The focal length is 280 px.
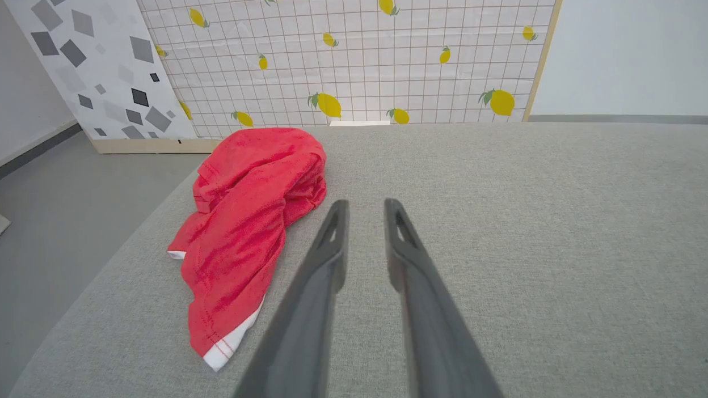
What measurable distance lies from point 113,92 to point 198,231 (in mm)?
1194

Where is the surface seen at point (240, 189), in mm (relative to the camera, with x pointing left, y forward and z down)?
(115, 281, -10)

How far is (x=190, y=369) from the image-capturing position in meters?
0.21

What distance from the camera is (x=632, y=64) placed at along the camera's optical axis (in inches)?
37.05

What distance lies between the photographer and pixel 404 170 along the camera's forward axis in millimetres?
372

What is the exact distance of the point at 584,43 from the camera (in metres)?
0.92

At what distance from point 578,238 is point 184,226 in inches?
15.99

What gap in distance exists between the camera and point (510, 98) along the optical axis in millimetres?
913

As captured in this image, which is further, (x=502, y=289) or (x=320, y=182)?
(x=320, y=182)

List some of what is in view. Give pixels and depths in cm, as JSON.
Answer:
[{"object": "garment", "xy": [248, 221], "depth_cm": 26.3}]

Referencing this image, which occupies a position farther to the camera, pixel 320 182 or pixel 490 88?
pixel 490 88

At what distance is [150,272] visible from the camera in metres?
0.28

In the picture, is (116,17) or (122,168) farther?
(122,168)

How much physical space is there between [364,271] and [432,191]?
0.13m

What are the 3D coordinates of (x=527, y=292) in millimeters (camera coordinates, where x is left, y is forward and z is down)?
(-144, 232, 77)

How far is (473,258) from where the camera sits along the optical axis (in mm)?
259

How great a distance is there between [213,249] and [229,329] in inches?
2.90

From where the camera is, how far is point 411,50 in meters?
0.86
